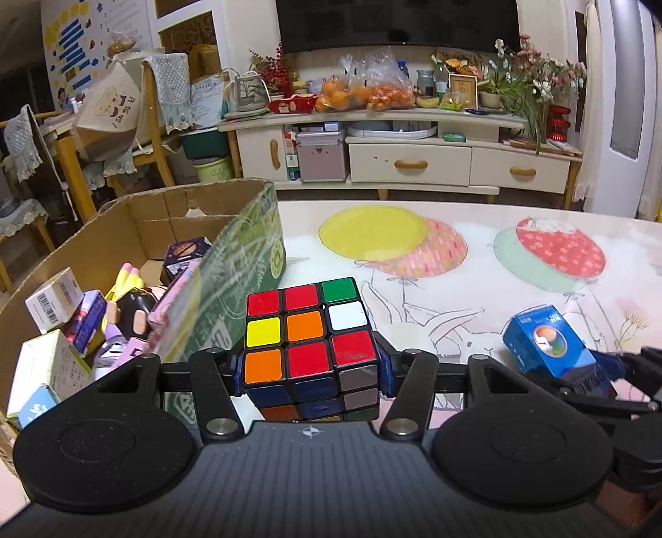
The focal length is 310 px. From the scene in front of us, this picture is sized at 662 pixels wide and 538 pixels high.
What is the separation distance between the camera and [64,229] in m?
1.098

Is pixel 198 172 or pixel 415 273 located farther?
pixel 198 172

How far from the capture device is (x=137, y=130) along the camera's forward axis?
1.125m

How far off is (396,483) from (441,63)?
1595 millimetres

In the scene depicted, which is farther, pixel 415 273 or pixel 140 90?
pixel 140 90

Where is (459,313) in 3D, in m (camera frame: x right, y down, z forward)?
(0.138, 0.043, 0.278)

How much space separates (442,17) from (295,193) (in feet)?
3.737

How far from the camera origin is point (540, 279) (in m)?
0.298

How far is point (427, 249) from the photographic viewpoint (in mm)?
365

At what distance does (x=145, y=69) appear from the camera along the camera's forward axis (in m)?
0.963

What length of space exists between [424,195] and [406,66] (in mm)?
605

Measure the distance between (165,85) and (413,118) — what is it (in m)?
1.059

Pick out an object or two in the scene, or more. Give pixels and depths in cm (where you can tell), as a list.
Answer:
- cardboard box (232,265)
- medicine box (550,344)
- cream TV cabinet (410,162): 121.5 cm

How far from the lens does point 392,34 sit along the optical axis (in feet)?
3.654

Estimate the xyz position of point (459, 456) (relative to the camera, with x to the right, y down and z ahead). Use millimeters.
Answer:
(29, 37, 49)

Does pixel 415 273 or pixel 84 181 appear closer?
pixel 415 273

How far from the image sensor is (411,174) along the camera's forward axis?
49.28 inches

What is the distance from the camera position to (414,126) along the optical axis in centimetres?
119.1
